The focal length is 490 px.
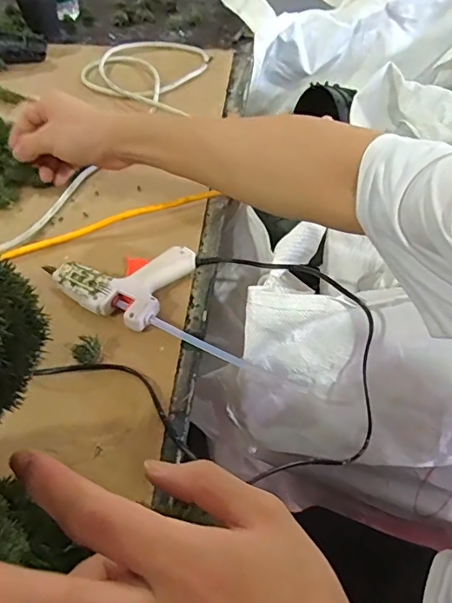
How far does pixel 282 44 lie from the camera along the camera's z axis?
1.057 meters

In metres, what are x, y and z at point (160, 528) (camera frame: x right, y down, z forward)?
(-0.025, 0.086, 0.181)

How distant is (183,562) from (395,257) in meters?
0.275

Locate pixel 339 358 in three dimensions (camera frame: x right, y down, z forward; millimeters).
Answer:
(109, 55, 461)

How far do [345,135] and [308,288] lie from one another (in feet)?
0.760

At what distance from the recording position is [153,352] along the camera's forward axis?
0.472m

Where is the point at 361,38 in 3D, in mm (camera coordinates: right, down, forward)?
(322, -621, 1172)

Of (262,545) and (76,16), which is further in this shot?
(76,16)

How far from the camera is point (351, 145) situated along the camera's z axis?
369 mm

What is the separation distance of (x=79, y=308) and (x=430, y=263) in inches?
13.45

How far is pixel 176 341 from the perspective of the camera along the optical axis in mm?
476

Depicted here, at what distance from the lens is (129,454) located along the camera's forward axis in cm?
40.3

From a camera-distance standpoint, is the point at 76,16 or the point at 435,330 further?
the point at 76,16

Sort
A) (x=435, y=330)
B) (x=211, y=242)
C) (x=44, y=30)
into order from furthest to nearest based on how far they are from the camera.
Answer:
1. (x=44, y=30)
2. (x=211, y=242)
3. (x=435, y=330)

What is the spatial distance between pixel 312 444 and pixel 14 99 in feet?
2.318

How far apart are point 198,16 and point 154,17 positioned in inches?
3.61

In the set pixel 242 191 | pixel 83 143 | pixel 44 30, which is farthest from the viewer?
pixel 44 30

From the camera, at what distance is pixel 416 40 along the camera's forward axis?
1186 mm

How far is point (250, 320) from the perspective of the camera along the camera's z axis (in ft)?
1.514

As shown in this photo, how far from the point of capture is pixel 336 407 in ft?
1.698

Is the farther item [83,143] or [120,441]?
[83,143]

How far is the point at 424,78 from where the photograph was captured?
4.093 feet

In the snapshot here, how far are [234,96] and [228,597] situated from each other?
30.82 inches
